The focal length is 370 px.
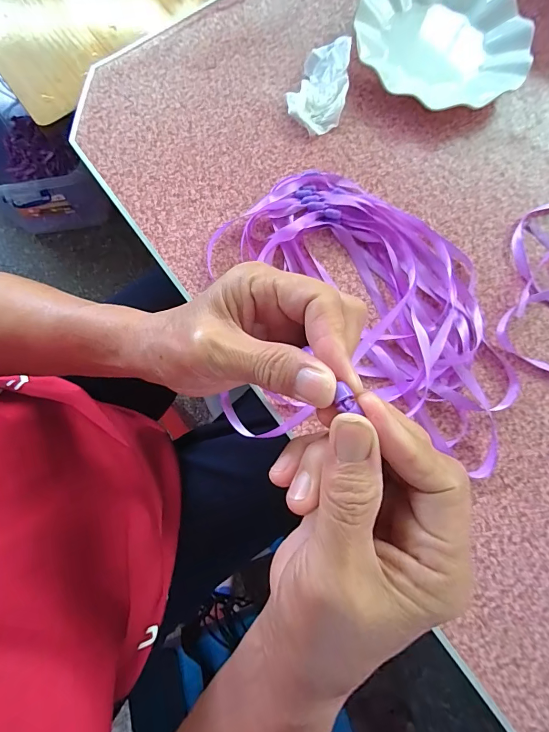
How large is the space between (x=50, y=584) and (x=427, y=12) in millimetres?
610

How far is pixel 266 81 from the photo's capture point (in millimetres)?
367

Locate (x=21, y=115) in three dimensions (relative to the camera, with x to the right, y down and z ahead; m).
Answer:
(-0.848, -0.844, 1.089)

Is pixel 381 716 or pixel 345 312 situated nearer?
pixel 345 312

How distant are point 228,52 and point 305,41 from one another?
0.290 ft

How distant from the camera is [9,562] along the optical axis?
200mm

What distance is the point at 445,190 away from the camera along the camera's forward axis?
14.41 inches

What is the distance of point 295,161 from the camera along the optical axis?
0.360 m

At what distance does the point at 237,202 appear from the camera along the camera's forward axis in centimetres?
35.1

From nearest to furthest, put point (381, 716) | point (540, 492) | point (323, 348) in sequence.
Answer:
point (323, 348), point (540, 492), point (381, 716)

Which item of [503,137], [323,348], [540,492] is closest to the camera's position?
[323,348]

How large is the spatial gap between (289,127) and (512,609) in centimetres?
47.9

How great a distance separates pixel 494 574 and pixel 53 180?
107.4 cm

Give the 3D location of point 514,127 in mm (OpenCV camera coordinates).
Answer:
(254, -258, 377)

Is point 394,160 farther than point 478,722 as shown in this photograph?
No

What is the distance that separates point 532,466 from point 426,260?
0.665ft

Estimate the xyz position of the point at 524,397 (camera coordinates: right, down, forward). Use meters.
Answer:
(0.224, 0.024, 0.348)

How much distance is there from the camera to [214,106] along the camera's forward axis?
1.187 feet

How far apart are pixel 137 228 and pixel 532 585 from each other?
465 millimetres

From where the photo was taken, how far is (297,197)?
345 millimetres

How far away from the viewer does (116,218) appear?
1088 mm

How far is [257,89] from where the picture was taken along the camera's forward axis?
36.4 cm

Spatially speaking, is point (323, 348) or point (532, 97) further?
point (532, 97)
